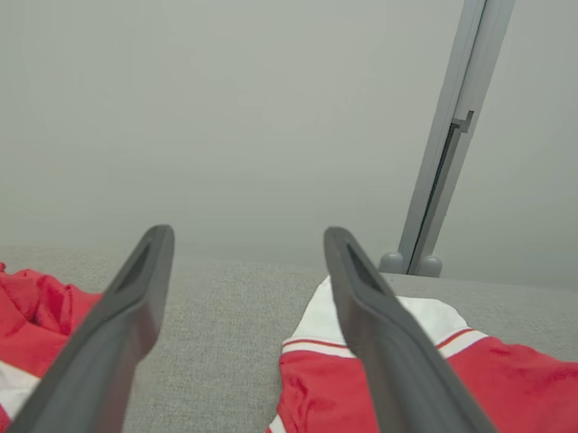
does the spot at [270, 272] sit further than 32 inches away from the lens
Answer yes or no. -> no
What is the distance between the camera and the shirt near [553, 426]? -> 10.0 inches
So is the spot at [253, 159] further from the camera than 20 inches, would you say? Answer yes or no. -> yes
Is it the spot at [540, 212] or the spot at [451, 407] that's farther from the camera? -> the spot at [540, 212]
In terms of depth, which comes first from the camera: the spot at [337, 220] or the spot at [236, 37]? -> the spot at [236, 37]
